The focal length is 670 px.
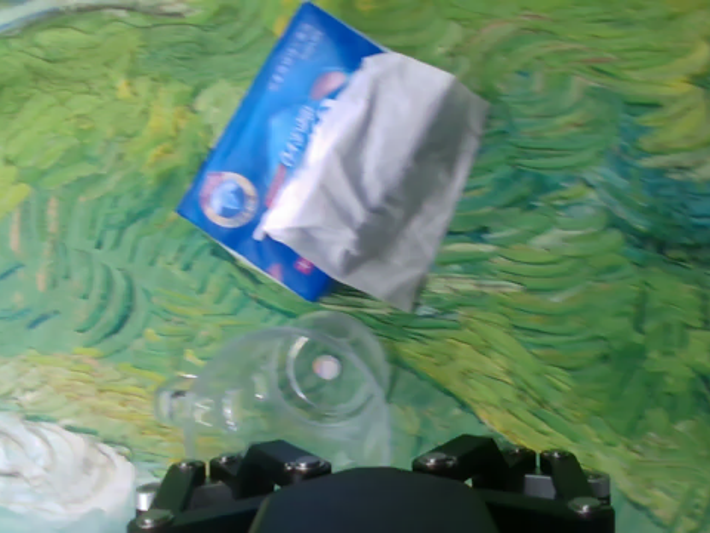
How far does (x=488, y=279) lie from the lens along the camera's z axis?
0.409m

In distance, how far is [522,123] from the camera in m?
0.403

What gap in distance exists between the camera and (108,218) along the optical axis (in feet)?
1.405

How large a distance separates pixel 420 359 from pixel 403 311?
0.104 ft

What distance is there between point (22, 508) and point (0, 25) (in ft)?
1.004

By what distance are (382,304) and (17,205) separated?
239mm

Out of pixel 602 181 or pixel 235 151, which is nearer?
pixel 235 151

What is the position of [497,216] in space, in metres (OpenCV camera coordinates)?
(0.088, -0.030, 0.407)

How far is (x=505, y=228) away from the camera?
40.7cm

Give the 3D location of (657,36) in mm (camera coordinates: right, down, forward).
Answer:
(181, -138, 393)

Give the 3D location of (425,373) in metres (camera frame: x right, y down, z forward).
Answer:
(0.044, 0.067, 0.416)

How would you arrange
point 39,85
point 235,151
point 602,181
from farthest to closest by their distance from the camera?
point 39,85 > point 602,181 > point 235,151

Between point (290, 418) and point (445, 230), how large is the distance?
153 millimetres

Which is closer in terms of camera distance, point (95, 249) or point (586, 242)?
point (586, 242)

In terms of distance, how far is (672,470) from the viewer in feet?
1.331

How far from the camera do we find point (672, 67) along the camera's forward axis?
0.394 meters

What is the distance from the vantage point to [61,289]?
0.434m

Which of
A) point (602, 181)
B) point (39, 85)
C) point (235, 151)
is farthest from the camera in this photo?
point (39, 85)

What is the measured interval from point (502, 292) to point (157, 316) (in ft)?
0.712

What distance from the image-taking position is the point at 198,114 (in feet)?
1.377

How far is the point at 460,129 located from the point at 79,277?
25.6 cm

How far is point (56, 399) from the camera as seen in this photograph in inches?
17.24
